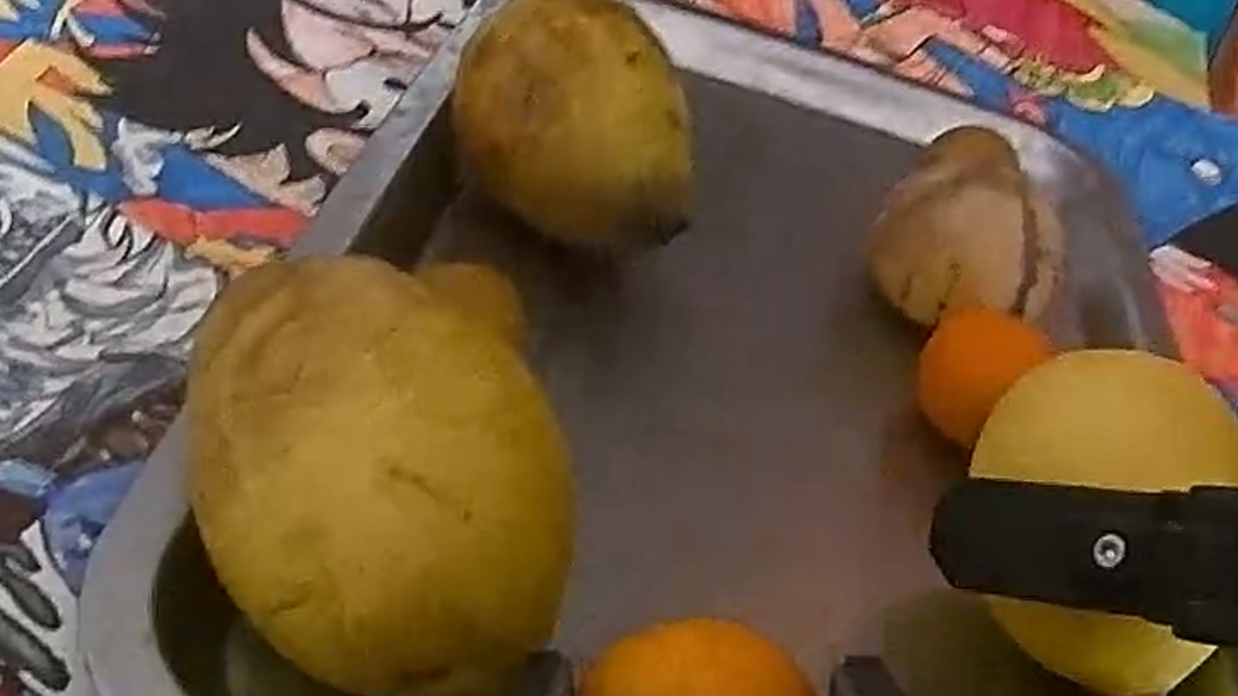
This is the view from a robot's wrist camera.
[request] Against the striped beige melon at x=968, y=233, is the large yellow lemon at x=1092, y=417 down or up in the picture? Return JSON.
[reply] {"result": "down"}
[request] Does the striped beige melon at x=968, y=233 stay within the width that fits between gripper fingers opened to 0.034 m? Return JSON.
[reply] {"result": false}
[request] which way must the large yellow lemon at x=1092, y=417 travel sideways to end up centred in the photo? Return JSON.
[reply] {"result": "left"}
